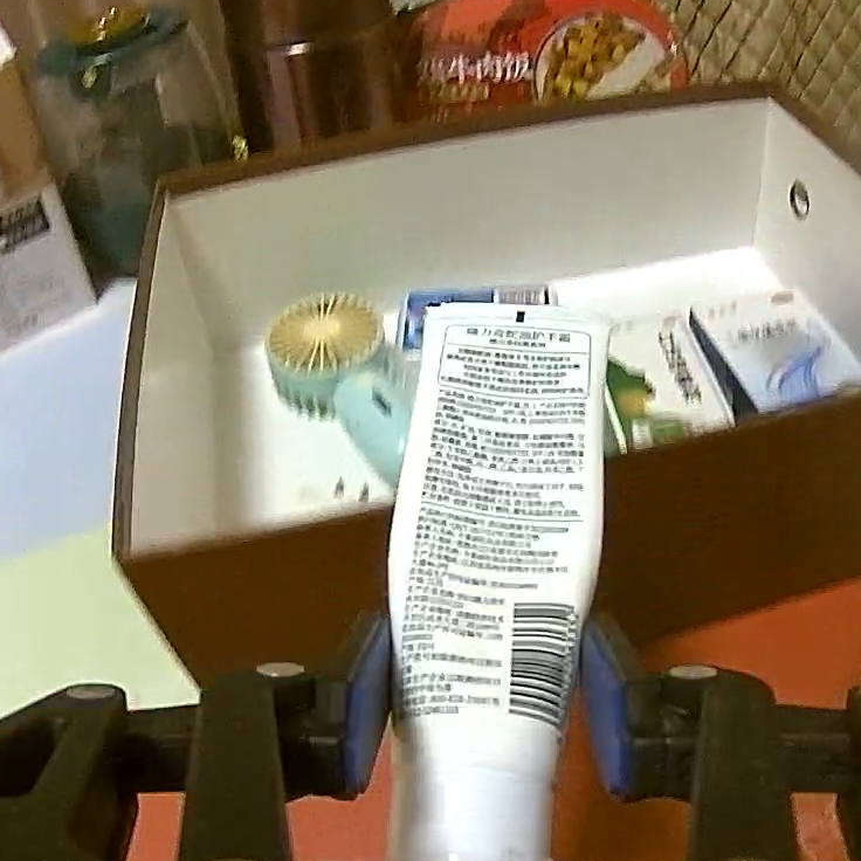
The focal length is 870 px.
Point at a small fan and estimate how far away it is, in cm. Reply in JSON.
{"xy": [329, 335], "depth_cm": 43.4}
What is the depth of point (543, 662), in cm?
14.8
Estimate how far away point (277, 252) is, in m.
0.449
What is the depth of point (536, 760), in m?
0.138
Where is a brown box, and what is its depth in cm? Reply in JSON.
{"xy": [693, 193], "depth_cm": 48.5}
